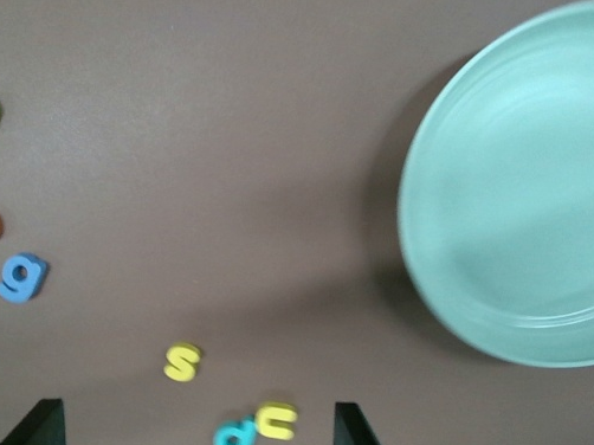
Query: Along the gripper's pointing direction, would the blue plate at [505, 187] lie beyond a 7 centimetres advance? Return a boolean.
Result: true
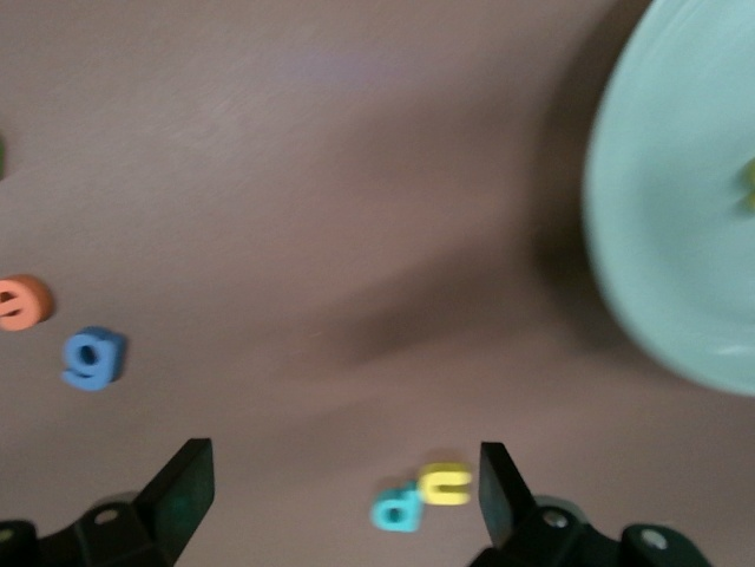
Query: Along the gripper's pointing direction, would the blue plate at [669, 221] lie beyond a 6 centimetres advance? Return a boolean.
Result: false
